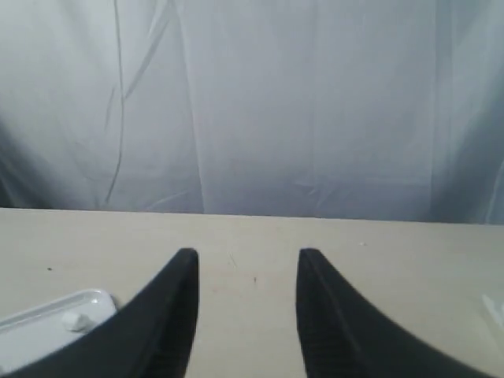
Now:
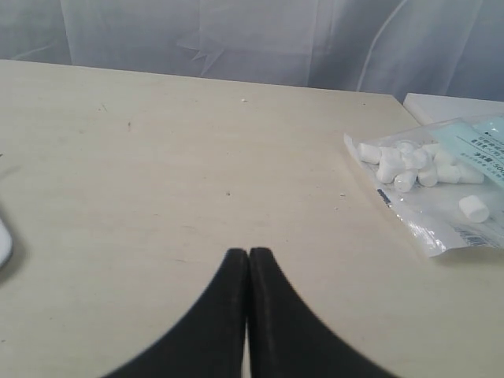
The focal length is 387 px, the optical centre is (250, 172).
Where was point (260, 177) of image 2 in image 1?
hidden
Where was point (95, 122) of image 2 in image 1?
[226, 278]
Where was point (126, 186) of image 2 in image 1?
[256, 358]
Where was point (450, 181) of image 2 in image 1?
out of view
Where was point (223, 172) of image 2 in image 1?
hidden
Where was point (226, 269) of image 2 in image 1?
on the gripper
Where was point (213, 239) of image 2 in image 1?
out of view
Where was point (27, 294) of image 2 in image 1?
out of view
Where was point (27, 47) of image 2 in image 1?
[169, 193]
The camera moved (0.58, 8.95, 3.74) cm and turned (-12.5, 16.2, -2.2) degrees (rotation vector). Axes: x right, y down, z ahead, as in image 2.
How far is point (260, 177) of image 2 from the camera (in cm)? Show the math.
In image 1: hidden, so can't triangulate
Depth by eye ≈ 44.3 cm
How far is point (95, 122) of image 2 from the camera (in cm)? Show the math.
In image 1: (226, 278)
Lens distortion: small
Corrected for the turn = (226, 278) rotated by (12.5, -16.2, 2.2) degrees = (111, 191)
Shift in y = 191 - 122 = 69 px
Pixels from centre = 191 - 172 = 19 px
Depth = (focal length × move down - pixels from centre × move ahead) / shift = (387 × 8.95 - 19 × 3.74) / 69 = (3463.65 - 71.06) / 69 = 3392.59 / 69 = 49.2 cm
